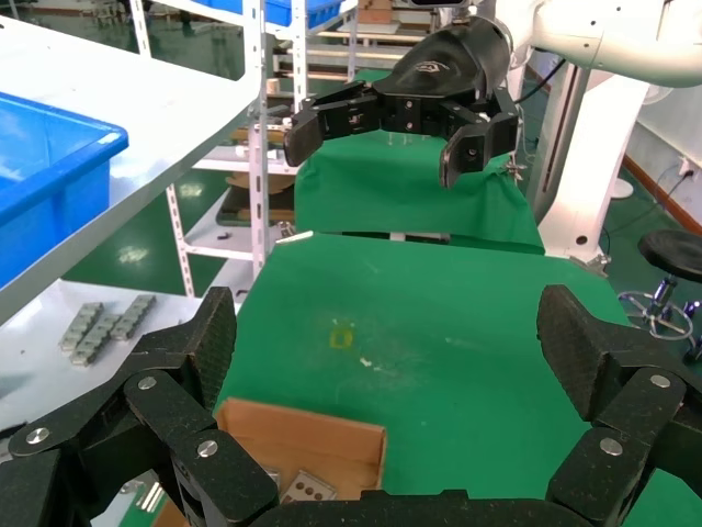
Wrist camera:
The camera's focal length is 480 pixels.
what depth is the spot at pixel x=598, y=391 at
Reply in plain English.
I'd say 12.1 cm.
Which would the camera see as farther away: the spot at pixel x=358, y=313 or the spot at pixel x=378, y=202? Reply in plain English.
The spot at pixel x=378, y=202 is deeper.
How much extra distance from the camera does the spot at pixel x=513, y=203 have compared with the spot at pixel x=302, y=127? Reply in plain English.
Depth difference is 118.7 cm.
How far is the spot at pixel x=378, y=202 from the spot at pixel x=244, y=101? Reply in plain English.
They're about 88.2 cm apart.
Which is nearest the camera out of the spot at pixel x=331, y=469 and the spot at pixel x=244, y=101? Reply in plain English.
The closer one is the spot at pixel x=331, y=469.
